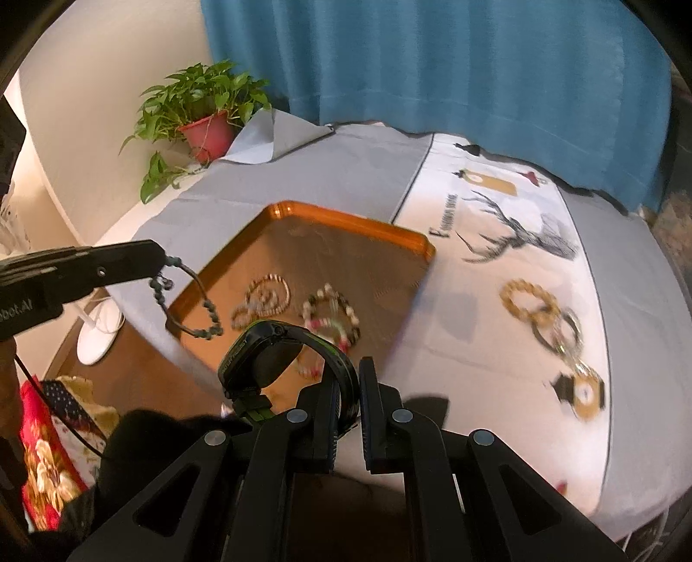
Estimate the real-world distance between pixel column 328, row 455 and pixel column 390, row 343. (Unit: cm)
That's roughly 18.0 centimeters.

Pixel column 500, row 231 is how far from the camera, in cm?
Close to 33.2 centimeters.

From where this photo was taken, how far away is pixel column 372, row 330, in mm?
It's about 251 millimeters away.

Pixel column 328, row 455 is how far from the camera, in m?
0.067 meters or so.

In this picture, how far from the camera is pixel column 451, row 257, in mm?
I'd say 305 millimeters.

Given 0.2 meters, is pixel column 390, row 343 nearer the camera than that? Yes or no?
No.

